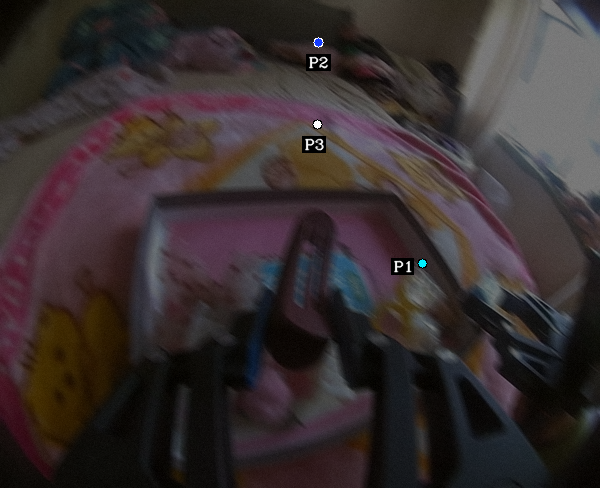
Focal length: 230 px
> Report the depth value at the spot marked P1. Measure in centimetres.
26.3 centimeters
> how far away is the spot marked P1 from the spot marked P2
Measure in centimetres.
187.5 centimeters
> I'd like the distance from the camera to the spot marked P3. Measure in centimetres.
50.3 centimeters
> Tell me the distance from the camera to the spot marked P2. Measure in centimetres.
130.4 centimeters
